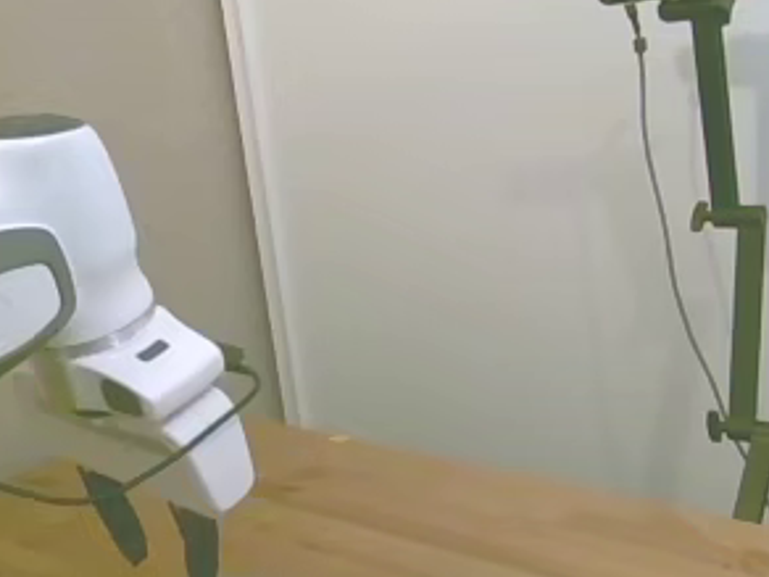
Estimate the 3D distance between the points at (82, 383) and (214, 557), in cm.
17.8
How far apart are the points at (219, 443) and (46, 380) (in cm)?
11.8
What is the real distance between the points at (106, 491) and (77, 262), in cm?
21.5
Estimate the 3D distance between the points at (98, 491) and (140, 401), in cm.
17.0
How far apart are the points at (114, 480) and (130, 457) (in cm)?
7.5
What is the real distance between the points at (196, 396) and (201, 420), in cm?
1.7
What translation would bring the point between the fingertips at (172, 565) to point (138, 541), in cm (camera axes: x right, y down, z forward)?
-2.8, -1.3, 1.6
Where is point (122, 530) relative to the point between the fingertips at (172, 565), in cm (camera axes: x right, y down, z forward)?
-3.7, -2.5, 0.2
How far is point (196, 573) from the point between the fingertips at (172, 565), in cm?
4.8
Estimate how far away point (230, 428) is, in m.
0.645
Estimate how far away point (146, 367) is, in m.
0.625
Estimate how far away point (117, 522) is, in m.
0.758
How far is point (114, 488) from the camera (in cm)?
75.0
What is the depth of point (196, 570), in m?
0.716
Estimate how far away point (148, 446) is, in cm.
66.3
